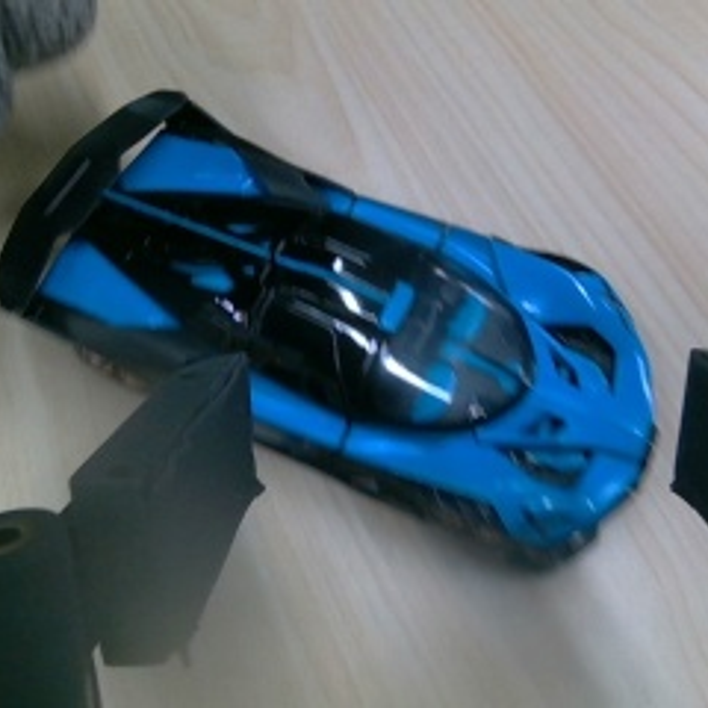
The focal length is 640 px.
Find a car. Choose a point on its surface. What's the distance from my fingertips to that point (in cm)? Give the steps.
Where the fingertips would meet: at (459, 402), depth: about 11.2 cm
Car: at (449, 379), depth: about 13.6 cm
Ahead = object depth - fingertip depth = 13.6 - 11.2 = 2.4 cm
Right of the fingertips: about 0.0 cm
Down from the fingertips: about -0.3 cm
Total distance = sqrt(ahead^2 + right^2 + down^2) = sqrt(2.4^2 + 0.0^2 + (-0.3)^2) = 2.4 cm
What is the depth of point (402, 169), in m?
0.19
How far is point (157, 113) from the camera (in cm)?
15.5
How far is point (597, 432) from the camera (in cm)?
13.7
